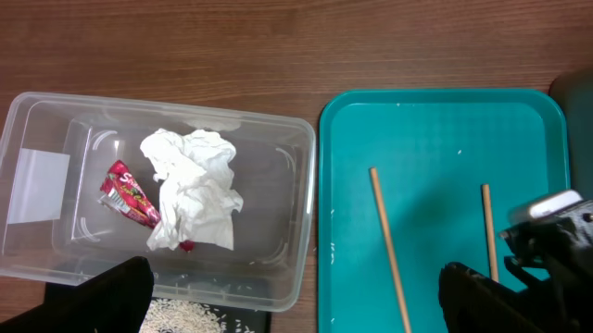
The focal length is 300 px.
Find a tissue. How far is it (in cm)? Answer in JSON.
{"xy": [190, 157], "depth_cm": 35.1}
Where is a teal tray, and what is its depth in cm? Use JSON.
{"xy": [456, 139], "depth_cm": 38.6}
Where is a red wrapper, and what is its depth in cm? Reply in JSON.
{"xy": [124, 199], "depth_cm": 35.3}
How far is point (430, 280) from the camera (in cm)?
37.0
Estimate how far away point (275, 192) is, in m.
0.387
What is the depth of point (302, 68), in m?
0.406
